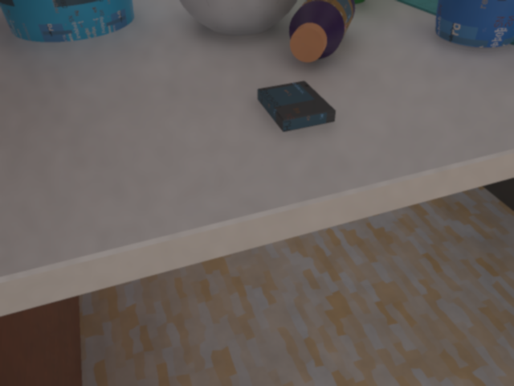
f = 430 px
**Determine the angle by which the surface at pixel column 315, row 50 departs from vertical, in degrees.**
0

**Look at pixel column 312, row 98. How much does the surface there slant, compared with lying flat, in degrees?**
0

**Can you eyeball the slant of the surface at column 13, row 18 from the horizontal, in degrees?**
86

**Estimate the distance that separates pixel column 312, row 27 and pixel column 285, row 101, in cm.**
8.5

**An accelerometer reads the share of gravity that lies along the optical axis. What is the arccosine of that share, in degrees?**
51

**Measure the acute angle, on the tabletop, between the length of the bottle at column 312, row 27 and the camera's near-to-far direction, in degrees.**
19

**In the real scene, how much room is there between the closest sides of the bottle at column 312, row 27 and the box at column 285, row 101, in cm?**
3.7

